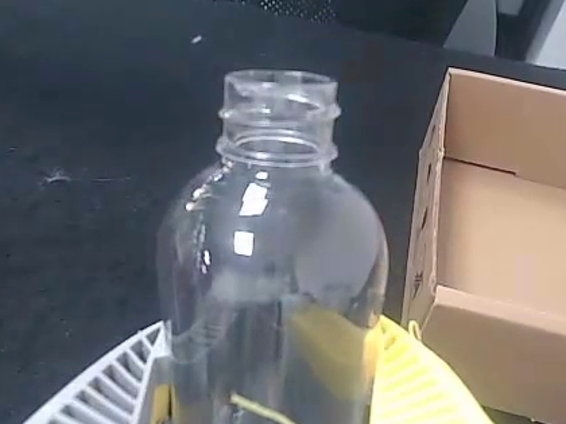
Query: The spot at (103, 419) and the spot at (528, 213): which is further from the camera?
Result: spot at (528, 213)
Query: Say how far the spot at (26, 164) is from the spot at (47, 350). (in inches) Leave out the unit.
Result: 4.2
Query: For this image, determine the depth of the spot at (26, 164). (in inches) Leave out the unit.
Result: 11.5
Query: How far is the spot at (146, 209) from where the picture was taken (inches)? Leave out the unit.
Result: 11.1
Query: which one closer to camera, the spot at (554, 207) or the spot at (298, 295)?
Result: spot at (298, 295)
